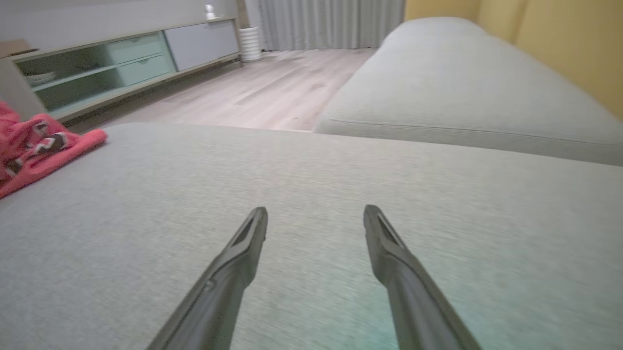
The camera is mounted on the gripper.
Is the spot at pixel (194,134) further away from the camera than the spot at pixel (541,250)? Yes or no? yes
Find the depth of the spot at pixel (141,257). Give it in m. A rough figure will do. approx. 0.17 m
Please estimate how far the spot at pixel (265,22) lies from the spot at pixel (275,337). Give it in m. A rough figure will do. approx. 4.20 m
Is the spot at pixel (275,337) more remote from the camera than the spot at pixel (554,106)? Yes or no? no
